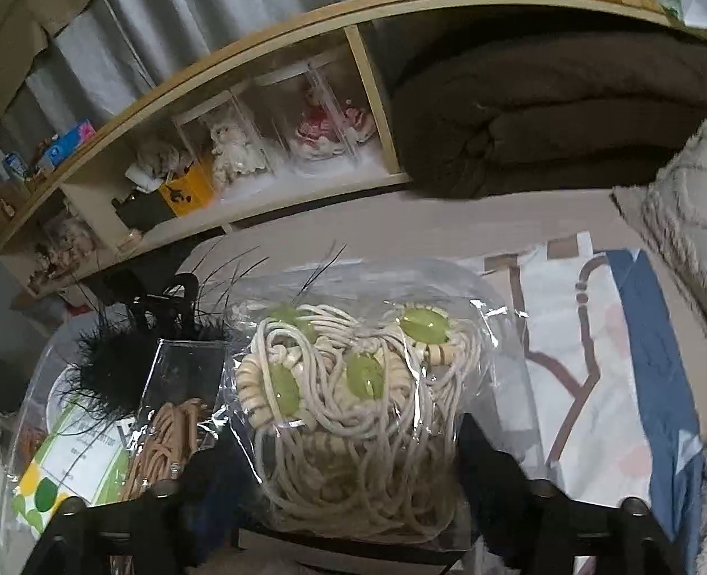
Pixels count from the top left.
When you look at this photo, can you tell me which of the two, the spot at pixel x=417, y=174 or the spot at pixel x=541, y=393, is positioned farther away from the camera that took it? spot at pixel x=417, y=174
Which one is more distant from the lens: the spot at pixel x=432, y=179 or the spot at pixel x=618, y=447? spot at pixel x=432, y=179
Quick one: depth of the spot at pixel x=577, y=374 in cm? 26.5
